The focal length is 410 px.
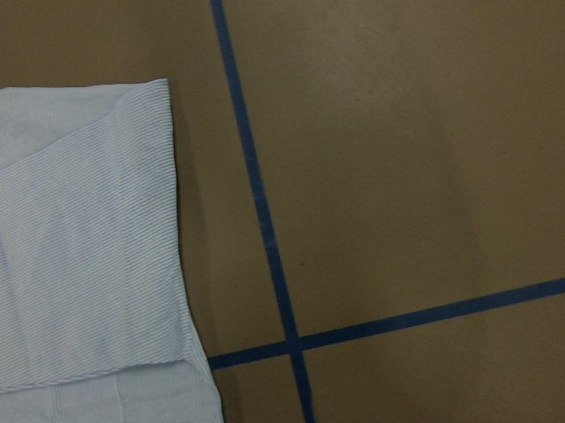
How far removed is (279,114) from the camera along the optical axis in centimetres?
31.8

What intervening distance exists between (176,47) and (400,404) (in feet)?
1.070

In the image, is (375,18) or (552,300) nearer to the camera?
(552,300)

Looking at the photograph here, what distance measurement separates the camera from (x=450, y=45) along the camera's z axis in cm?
29.9

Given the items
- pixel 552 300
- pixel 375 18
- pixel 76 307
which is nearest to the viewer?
pixel 552 300

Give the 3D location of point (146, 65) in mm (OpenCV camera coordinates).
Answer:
(-114, -121, 340)

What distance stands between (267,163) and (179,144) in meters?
0.075

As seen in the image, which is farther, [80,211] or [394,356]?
[80,211]

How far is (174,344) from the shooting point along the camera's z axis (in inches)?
12.15

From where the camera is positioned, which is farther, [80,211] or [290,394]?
[80,211]

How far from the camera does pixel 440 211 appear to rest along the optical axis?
0.293m

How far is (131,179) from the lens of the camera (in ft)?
1.091

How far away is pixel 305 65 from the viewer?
0.317 meters

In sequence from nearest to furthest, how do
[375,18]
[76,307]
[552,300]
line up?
[552,300], [375,18], [76,307]

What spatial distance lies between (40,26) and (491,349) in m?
0.451

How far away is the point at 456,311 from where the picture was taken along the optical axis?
0.286 meters

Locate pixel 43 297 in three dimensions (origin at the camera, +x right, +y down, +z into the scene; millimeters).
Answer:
(-201, 73, 341)

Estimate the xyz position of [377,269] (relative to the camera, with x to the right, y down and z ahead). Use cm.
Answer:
(6.8, 4.3, 29.8)

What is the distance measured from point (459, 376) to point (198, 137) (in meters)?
0.263

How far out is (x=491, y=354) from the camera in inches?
11.06

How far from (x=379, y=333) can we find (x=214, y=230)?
0.479ft

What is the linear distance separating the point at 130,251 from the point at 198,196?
0.233 feet

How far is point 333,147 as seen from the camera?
12.17 inches
